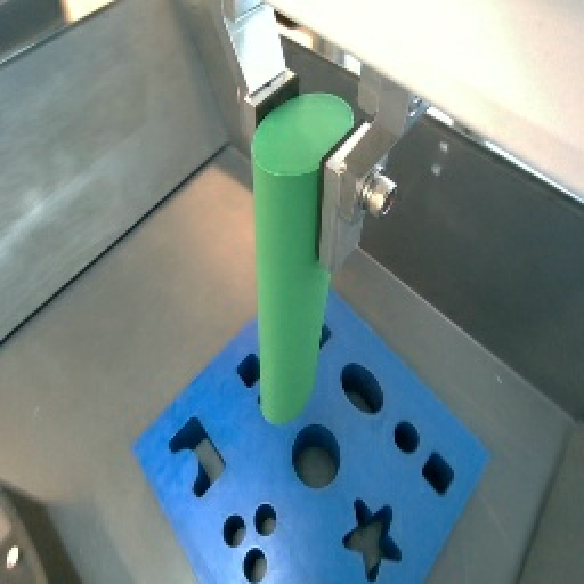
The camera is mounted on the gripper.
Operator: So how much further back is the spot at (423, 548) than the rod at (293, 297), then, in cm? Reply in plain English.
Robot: 13.2 centimetres, approximately.
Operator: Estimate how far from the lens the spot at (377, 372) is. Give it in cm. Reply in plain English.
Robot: 34.6 centimetres, roughly.
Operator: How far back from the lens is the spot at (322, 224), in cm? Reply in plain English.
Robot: Roughly 12.2 centimetres.
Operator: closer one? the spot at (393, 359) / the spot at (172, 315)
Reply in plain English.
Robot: The spot at (393, 359) is closest.
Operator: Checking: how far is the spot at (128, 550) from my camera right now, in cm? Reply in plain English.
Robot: Estimated at 32.9 centimetres.
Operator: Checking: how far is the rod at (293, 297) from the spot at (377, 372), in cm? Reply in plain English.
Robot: It comes to 22.5 centimetres.
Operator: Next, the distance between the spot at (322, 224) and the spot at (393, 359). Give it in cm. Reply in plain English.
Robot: Close to 25.7 centimetres.
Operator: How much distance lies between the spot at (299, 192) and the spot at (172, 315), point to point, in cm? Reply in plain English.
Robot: I get 36.4 centimetres.
